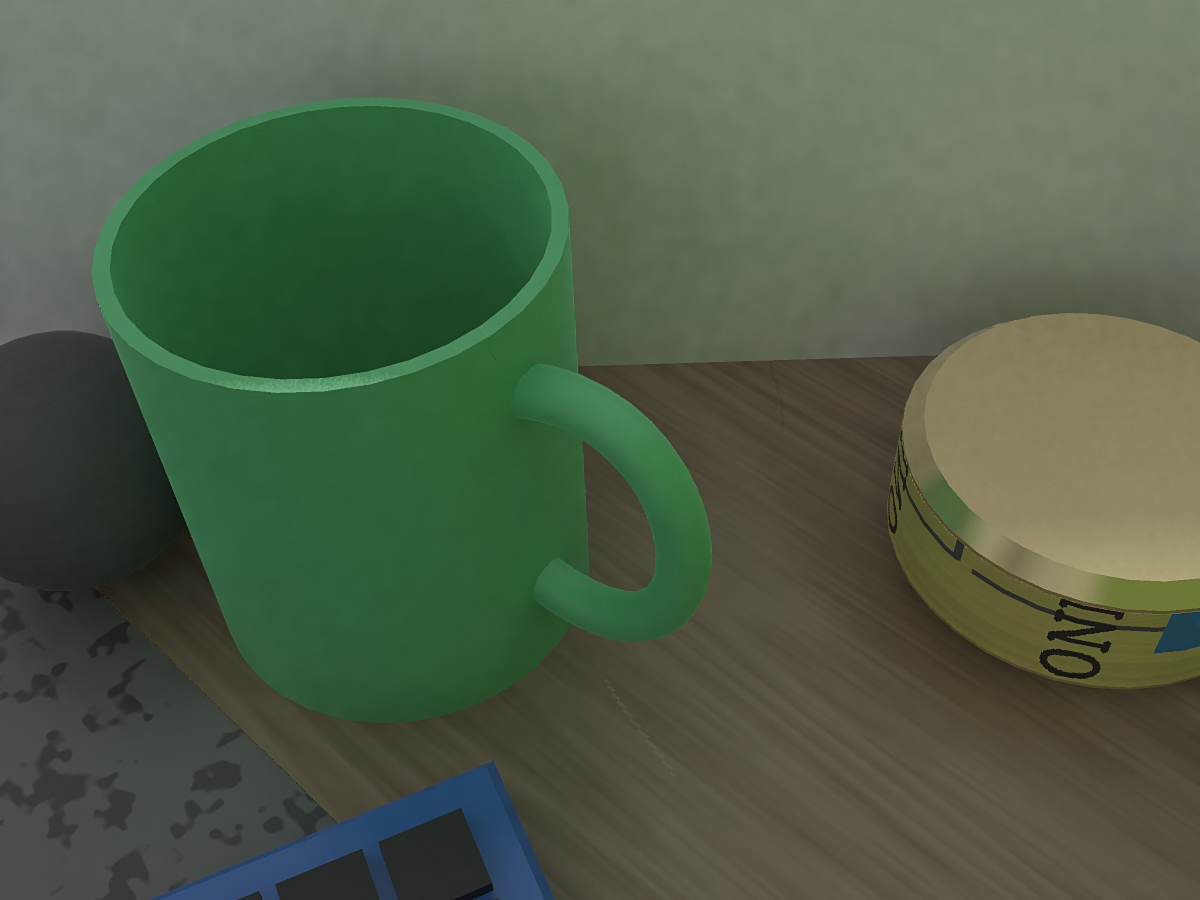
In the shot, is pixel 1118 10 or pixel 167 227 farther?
pixel 1118 10

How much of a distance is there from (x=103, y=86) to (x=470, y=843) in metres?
0.177

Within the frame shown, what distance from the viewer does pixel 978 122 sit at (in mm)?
296

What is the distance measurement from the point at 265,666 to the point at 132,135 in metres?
0.121

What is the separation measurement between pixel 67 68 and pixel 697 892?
21.3 cm

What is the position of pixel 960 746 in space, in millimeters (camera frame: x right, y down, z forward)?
(73, 60, 269)

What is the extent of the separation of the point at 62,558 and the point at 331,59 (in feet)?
0.388

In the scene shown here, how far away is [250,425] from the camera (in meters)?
0.214

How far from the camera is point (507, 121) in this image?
295 millimetres

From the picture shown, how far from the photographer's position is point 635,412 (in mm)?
222

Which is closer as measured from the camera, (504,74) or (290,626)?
(290,626)

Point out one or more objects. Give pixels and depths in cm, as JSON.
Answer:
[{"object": "ball", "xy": [77, 467], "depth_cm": 26.6}]

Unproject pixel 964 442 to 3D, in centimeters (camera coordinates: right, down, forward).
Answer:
(7.6, -0.2, 27.9)

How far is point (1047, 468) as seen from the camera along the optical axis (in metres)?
0.273

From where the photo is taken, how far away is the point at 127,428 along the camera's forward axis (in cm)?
27.3

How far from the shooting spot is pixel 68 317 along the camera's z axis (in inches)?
13.18

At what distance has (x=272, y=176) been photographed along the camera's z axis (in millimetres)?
268

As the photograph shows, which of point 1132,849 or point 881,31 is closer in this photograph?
point 1132,849
